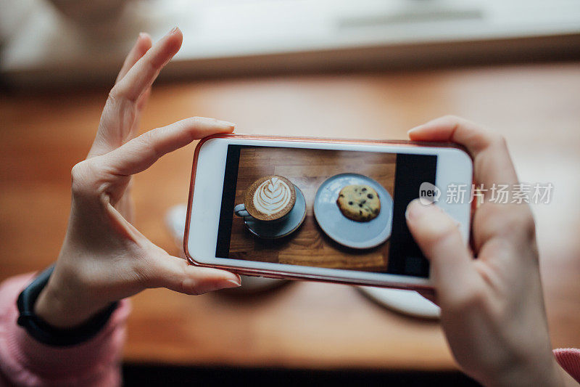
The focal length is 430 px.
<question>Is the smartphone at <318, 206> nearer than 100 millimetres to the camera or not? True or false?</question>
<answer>false</answer>
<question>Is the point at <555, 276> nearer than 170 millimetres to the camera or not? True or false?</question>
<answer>false</answer>
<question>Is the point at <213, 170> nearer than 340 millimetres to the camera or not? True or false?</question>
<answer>true</answer>
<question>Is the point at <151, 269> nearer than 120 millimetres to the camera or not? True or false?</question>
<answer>false</answer>
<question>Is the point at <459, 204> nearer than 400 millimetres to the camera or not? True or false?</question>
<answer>true</answer>
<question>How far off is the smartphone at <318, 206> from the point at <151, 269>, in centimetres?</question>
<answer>My estimate is 8.7 centimetres.</answer>
